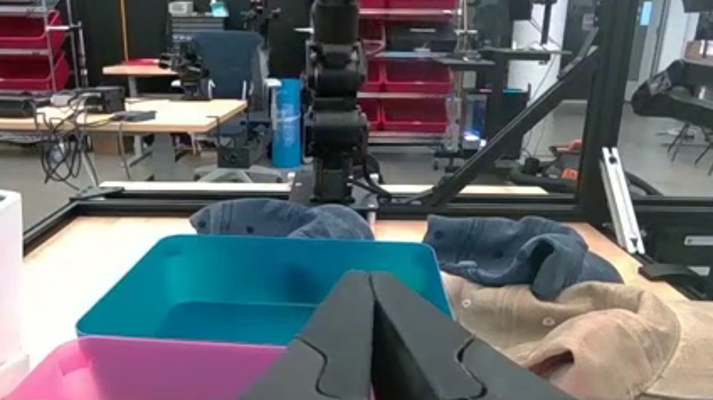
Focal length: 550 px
Tell me the distance between pixel <574, 291> and pixel <2, 103>. (Unit: centimetres) Return JSON.

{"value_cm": 217.9}

camera to pixel <380, 254> distance pls
(Unit: centimetres) Return JSON.

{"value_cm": 50.4}

camera to pixel <574, 291> distance pls
(Unit: centimetres) Return JSON.

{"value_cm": 45.3}

Give me the direct distance from pixel <108, 380> to pixel <540, 79>. (Unit: centimetres) Return JSON.

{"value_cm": 357.6}

How distant is pixel <380, 254> from pixel <456, 343> in centimetres? Return JSON.

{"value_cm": 43.1}

Pixel <456, 343> — depth in centimetres? Return JSON.

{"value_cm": 7.4}

